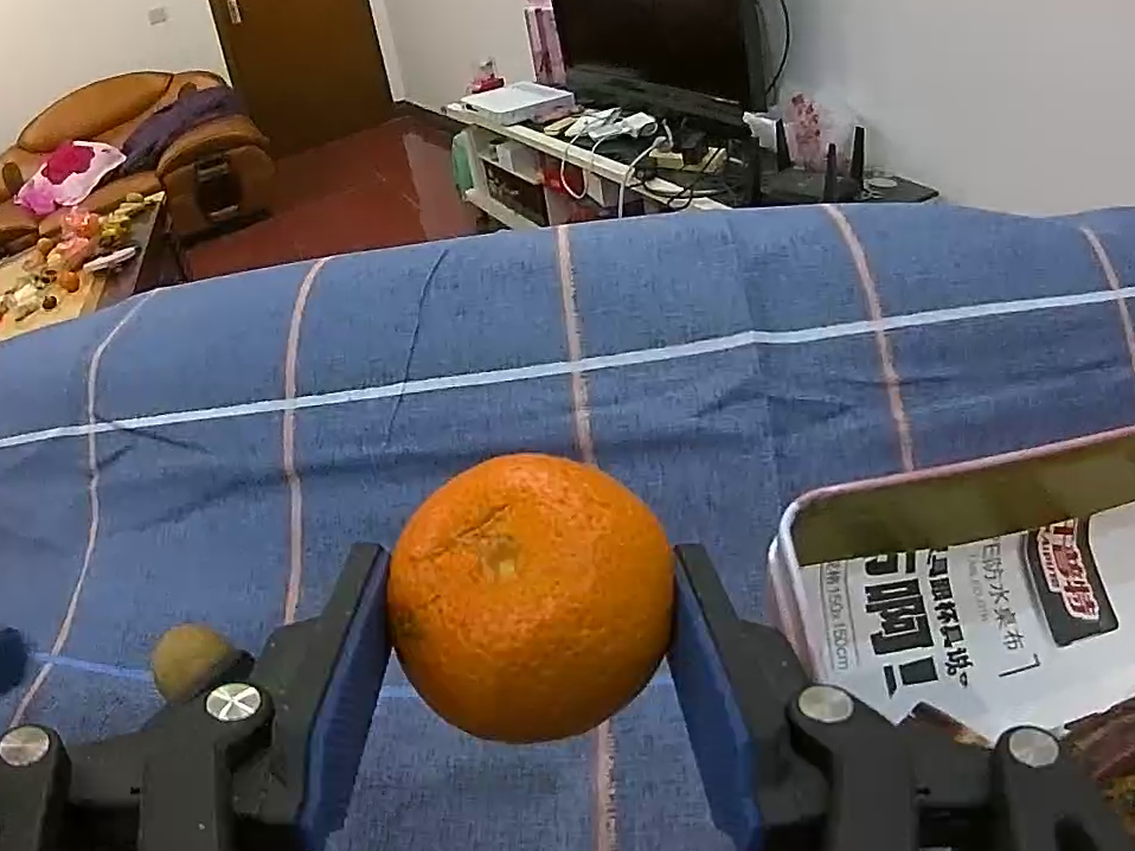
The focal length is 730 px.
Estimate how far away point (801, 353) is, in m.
0.194
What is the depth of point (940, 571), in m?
0.159
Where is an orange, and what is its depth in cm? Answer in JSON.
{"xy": [533, 615], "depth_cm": 9.5}
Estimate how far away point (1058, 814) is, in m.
0.049
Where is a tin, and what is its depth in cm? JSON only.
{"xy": [964, 497], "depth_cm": 14.7}
